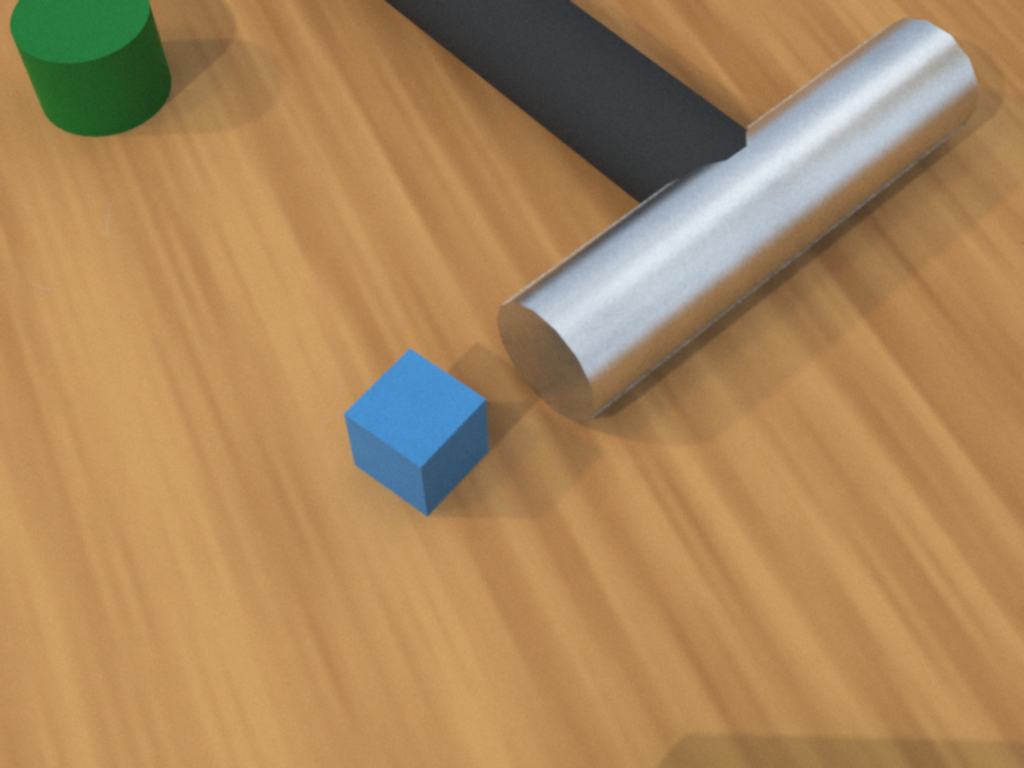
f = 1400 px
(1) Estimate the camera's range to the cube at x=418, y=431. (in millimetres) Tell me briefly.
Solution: Maybe 245 mm.
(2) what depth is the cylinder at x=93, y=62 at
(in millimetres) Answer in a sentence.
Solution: The camera is 292 mm from the cylinder at x=93, y=62.
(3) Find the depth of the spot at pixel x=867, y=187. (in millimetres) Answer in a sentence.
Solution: I'd say 278 mm.
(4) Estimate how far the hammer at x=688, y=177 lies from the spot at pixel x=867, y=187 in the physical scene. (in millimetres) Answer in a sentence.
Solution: The distance is about 38 mm.
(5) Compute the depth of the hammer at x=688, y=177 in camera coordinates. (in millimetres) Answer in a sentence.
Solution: It's about 268 mm away.
